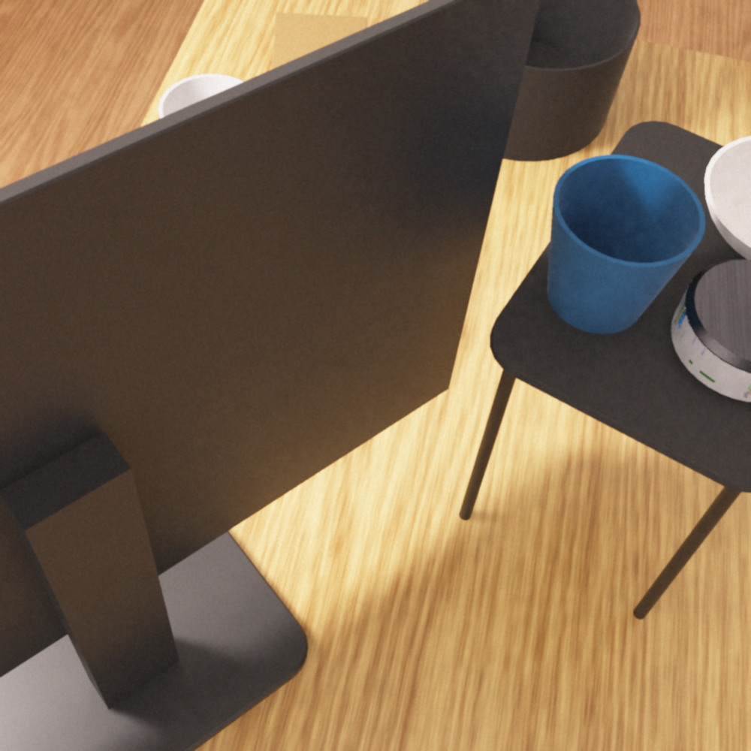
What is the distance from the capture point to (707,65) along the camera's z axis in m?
1.137

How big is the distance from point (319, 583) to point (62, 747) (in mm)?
206

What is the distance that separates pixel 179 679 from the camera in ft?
2.295

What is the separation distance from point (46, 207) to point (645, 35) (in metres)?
2.555

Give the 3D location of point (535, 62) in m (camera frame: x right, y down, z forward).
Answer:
(0.174, -0.339, 1.112)

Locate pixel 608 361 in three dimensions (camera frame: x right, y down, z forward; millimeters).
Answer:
(136, -8, 599)

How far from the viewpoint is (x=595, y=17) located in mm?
1069

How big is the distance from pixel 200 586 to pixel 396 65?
16.97 inches

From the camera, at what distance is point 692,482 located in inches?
32.66

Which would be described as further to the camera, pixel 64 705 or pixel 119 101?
pixel 119 101

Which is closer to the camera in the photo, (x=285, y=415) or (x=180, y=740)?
(x=285, y=415)

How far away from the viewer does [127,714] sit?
68.4cm

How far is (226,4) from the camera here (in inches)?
44.73

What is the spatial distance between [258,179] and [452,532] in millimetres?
419

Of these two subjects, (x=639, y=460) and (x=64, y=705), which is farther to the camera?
(x=639, y=460)

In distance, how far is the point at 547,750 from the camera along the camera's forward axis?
70.0 cm

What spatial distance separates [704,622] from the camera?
0.762 metres

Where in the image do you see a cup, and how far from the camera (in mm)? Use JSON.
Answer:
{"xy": [621, 227], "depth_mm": 619}
